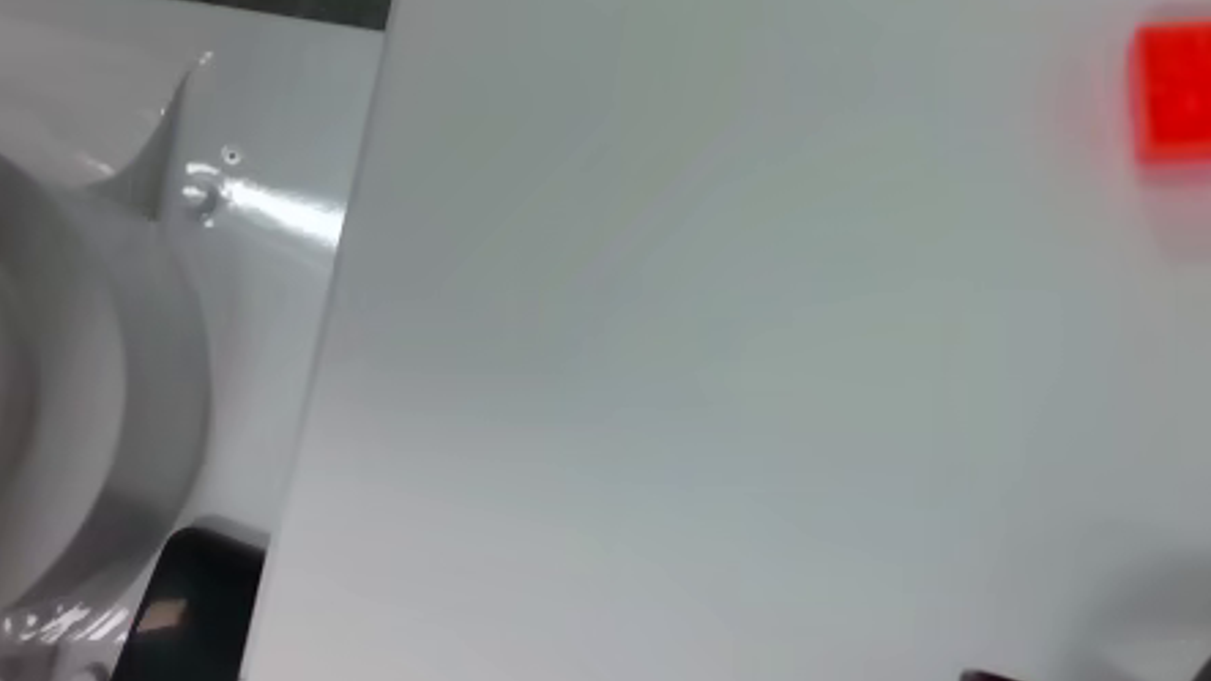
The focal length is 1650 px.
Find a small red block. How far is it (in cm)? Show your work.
Pixel: (1206, 88)
Opposite edges: (1197, 18), (1209, 171)
Apparent span = sqrt((1209 - 1197)^2 + (171 - 18)^2) = 153 px
Physical span: about 2.1 cm
Distance from the camera = focal length * physical span / apparent span = 1650 * 2.1 / 153 = 22.6 cm
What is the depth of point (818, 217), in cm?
22.2
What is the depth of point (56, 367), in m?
0.702
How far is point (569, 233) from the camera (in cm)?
22.3
